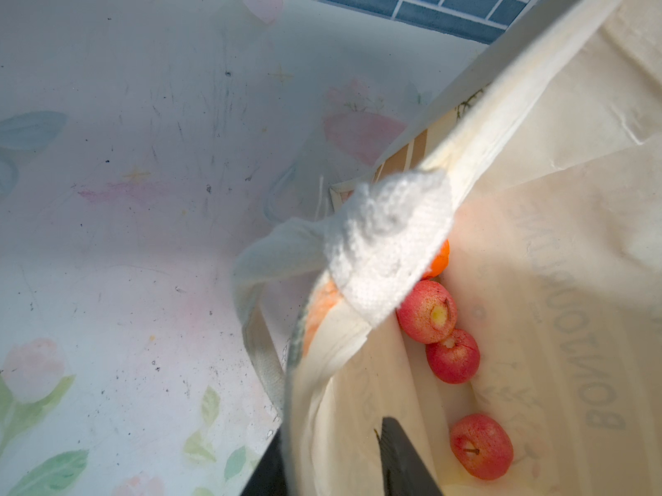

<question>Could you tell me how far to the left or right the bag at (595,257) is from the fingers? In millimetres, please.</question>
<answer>right 191</answer>
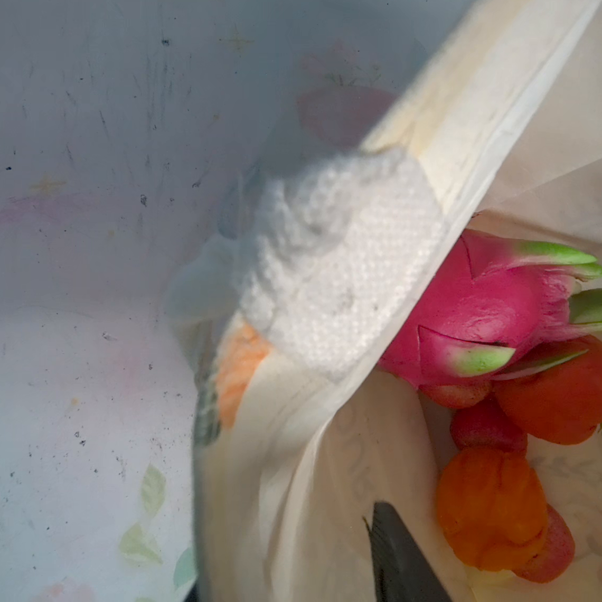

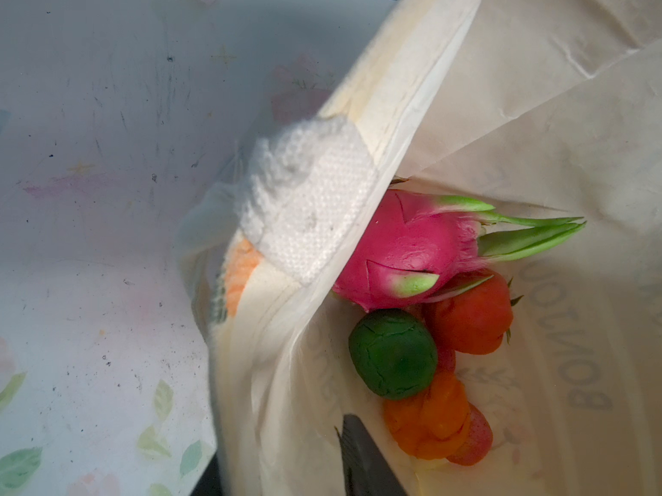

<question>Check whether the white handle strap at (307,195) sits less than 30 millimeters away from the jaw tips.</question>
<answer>No.</answer>
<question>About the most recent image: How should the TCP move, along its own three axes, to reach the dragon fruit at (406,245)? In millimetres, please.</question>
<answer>right 72, up 14, forward 104</answer>
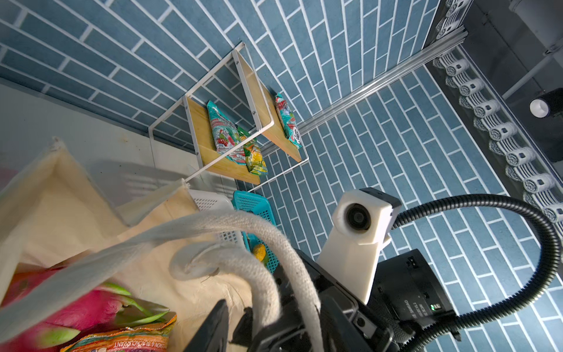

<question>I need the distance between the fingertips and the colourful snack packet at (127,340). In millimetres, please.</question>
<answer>266</answer>
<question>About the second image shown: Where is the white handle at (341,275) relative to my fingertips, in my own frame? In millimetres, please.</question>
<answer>right 4, up 64, back 5</answer>
